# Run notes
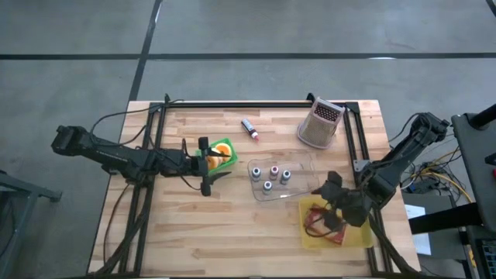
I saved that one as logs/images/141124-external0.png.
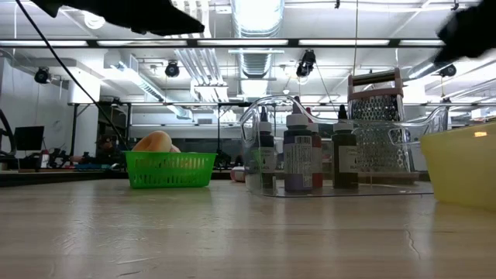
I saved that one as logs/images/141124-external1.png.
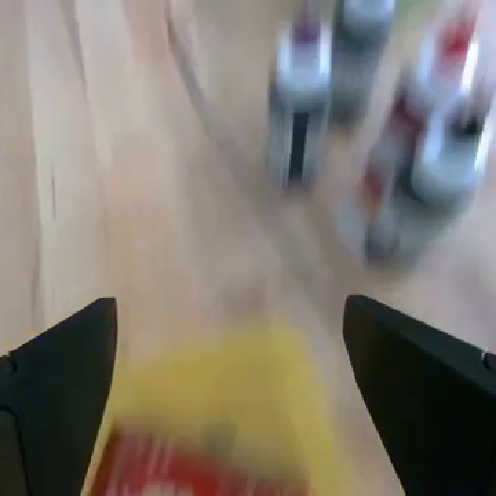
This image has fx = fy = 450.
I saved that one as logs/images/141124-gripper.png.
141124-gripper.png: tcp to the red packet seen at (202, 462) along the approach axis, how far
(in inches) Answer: 3.3 inches.
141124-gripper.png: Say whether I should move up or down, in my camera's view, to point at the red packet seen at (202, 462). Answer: Down.
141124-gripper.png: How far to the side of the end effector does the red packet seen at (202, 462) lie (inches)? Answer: 0.4 inches left.
